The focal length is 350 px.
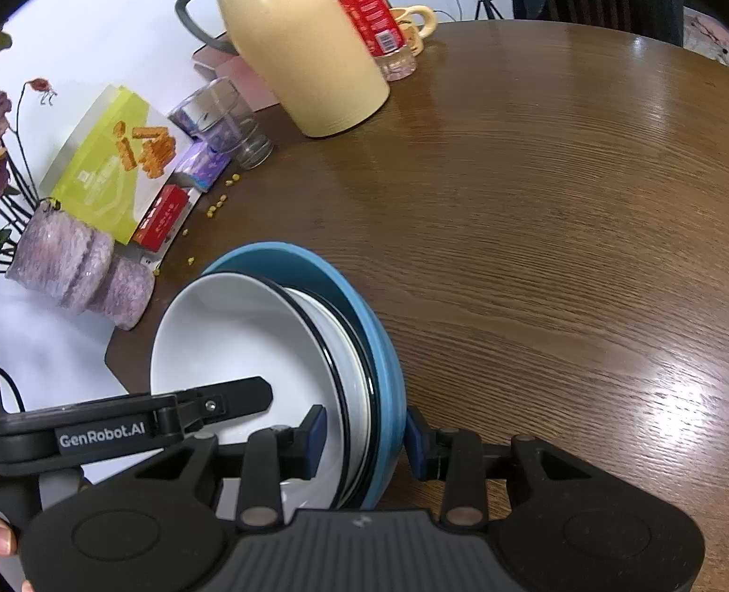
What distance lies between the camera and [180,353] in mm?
146

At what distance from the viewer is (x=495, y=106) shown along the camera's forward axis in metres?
0.34

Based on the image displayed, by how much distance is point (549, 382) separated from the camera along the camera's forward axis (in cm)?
20.8

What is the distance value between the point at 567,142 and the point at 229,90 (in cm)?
47.7

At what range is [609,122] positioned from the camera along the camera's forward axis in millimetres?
269

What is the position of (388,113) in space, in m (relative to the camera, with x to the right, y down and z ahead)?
(0.030, -0.239, 0.408)

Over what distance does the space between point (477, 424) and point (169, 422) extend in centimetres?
19.0

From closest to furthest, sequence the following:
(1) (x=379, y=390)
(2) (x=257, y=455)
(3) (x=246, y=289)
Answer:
(2) (x=257, y=455)
(1) (x=379, y=390)
(3) (x=246, y=289)

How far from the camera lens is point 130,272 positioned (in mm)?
438

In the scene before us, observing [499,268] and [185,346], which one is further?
[499,268]

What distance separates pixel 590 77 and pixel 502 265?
31.3 centimetres

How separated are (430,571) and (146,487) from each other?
57 millimetres

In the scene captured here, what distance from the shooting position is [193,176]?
18.85 inches

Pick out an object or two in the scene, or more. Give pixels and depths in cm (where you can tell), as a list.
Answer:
- red-labelled bottle (376,20)
- purple vase (75,273): 34.3 cm

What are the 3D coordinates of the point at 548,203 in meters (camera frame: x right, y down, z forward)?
(0.158, -0.083, 0.264)

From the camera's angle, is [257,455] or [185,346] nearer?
[257,455]

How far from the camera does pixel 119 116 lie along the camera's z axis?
37.8 centimetres

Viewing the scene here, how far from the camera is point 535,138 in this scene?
29.8 centimetres
